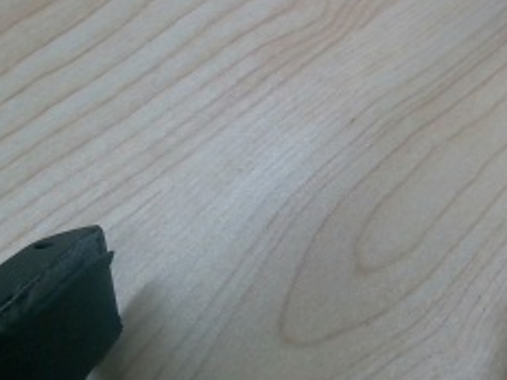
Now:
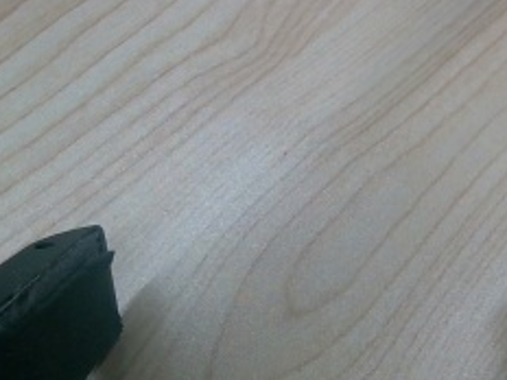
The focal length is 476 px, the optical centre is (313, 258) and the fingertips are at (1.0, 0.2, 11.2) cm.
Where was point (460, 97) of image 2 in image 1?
out of view
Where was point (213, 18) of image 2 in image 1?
out of view
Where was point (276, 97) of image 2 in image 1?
[343, 66]
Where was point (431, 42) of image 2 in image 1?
[494, 19]
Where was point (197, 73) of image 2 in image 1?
[265, 41]
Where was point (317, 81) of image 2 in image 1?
[383, 53]
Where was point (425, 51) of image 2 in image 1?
[488, 28]
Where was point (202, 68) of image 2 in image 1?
[270, 37]
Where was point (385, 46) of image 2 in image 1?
[449, 22]
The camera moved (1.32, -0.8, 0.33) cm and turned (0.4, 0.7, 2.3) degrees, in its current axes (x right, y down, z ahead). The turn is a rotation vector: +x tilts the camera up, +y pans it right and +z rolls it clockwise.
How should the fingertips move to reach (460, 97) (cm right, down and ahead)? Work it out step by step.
Match in image 1: out of view, so can't triangulate
Estimated depth: about 11.7 cm
Right of the camera = (x - centre x) * depth / focal length = (460 - 313) * 11.7 / 476 = 3.6 cm
Down from the camera = (y - centre y) * depth / focal length = (97 - 258) * 11.7 / 476 = -4.0 cm
Offset = (right, down, depth) - fingertips = (3.6, -4.0, 11.7) - (1.0, 0.2, 11.2) = (2.6, -4.2, 0.5) cm
Between the fingers? no
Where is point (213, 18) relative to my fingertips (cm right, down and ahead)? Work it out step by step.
Match in image 1: out of view, so can't triangulate
Estimated depth: about 12.7 cm
Right of the camera = (x - centre x) * depth / focal length = (213 - 313) * 12.7 / 476 = -2.7 cm
Down from the camera = (y - centre y) * depth / focal length = (18 - 258) * 12.7 / 476 = -6.4 cm
Offset = (right, down, depth) - fingertips = (-2.7, -6.4, 12.7) - (1.0, 0.2, 11.2) = (-3.7, -6.6, 1.5) cm
Between the fingers? no
